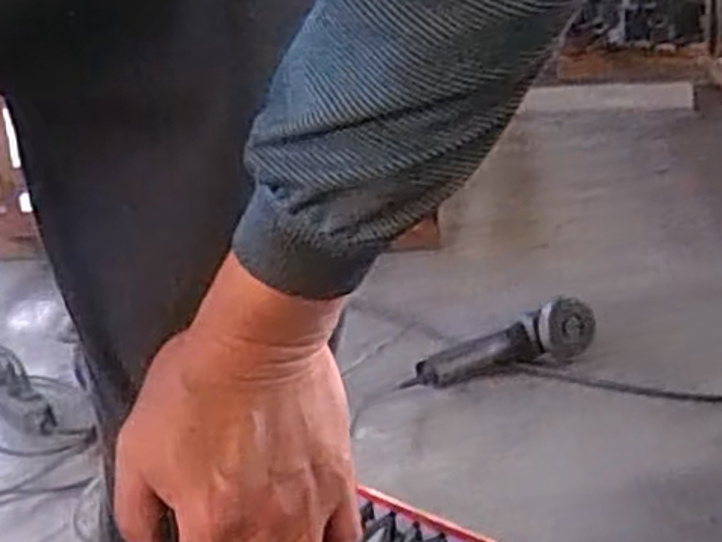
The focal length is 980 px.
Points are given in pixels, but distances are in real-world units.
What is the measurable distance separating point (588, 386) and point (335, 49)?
1.136 m

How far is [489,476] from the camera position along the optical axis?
4.197 ft

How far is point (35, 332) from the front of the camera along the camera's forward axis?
6.004 feet

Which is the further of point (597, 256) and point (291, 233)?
point (597, 256)

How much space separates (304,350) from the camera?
1.454 feet

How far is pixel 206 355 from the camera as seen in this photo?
1.424 feet

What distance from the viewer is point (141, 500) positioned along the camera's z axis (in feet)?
1.445

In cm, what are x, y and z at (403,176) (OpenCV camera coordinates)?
(1.6, -3.5, 36.5)

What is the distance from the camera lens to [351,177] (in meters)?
0.375

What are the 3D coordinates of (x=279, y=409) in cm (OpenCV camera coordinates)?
(-3.7, 6.2, 44.1)

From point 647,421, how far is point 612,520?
21.9 cm

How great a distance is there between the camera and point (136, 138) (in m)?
0.473

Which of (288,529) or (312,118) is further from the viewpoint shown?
(288,529)

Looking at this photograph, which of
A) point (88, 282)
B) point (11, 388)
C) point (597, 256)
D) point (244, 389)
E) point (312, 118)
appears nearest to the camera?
point (312, 118)

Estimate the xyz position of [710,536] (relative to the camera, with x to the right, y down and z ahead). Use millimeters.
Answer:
(408, 310, 1139)

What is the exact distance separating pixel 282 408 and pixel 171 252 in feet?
0.317

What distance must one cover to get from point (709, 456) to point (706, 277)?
2.155 feet

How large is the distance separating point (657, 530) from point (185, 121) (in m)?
0.899

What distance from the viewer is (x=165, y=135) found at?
18.57 inches

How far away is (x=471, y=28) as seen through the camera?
12.93 inches

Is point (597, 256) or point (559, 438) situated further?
point (597, 256)

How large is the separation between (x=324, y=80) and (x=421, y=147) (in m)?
0.047

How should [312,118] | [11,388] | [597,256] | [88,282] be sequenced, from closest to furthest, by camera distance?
[312,118]
[88,282]
[11,388]
[597,256]
